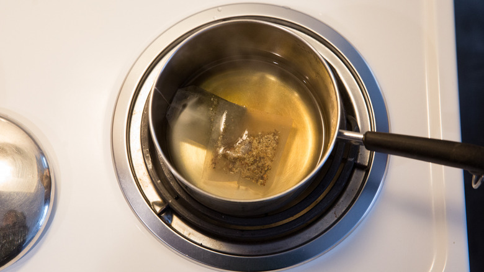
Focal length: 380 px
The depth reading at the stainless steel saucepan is 342 millimetres.
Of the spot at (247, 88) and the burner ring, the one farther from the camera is the spot at (247, 88).
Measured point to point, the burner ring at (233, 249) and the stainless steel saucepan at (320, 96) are 154 millimetres apart.
